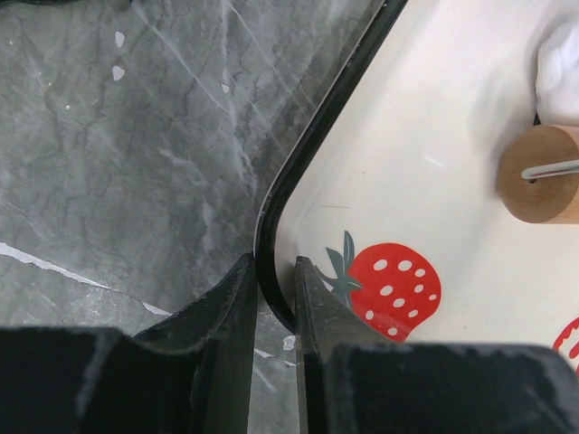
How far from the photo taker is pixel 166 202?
0.141 meters

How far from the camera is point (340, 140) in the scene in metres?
0.153

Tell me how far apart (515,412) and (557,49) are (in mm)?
184

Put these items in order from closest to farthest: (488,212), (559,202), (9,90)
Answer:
(9,90) < (559,202) < (488,212)

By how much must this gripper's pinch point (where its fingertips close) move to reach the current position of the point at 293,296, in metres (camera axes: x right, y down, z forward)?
(0.006, 0.014, 0.010)

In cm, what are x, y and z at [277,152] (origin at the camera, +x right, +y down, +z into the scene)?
(-0.5, -2.5, 14.9)

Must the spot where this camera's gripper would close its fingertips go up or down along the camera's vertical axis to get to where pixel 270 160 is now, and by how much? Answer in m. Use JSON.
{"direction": "up", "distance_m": 0.040}

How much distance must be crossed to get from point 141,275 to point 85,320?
0.026 meters

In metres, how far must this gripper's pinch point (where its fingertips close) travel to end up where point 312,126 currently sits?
0.055

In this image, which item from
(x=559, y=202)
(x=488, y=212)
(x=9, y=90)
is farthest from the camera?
(x=488, y=212)

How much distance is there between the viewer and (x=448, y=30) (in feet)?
0.512

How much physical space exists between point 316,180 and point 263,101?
0.117ft

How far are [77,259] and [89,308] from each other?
1.9 centimetres

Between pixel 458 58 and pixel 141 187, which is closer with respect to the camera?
pixel 141 187

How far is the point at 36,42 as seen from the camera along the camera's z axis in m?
0.121

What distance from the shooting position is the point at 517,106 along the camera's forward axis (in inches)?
6.76

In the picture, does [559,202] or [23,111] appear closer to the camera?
[23,111]

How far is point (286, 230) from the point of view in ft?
0.501

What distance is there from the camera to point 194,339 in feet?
0.239

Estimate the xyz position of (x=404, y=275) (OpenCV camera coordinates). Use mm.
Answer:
(51, 26, 172)

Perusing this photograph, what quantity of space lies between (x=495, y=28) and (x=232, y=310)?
15.8 cm

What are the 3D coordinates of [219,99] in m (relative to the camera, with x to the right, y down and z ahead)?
(-0.025, -0.042, 0.140)

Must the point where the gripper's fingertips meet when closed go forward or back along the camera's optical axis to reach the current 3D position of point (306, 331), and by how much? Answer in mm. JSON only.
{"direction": "back", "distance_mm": 68}

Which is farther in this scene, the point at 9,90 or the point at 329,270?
the point at 329,270

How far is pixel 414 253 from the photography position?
6.75 inches

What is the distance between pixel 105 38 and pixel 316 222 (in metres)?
0.097

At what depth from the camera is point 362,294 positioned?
167mm
